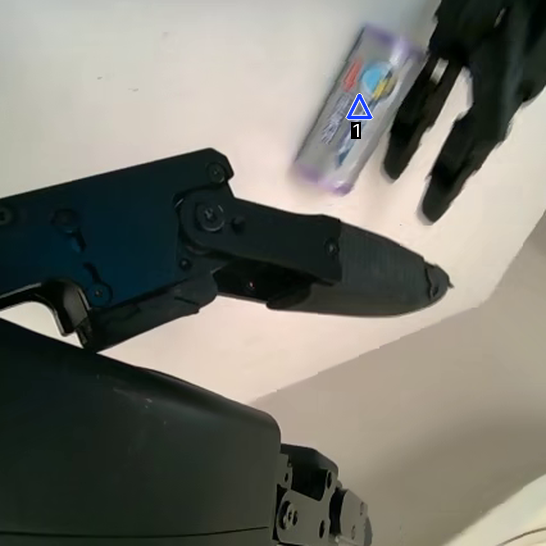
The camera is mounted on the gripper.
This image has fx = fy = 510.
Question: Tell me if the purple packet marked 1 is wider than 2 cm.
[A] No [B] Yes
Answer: B

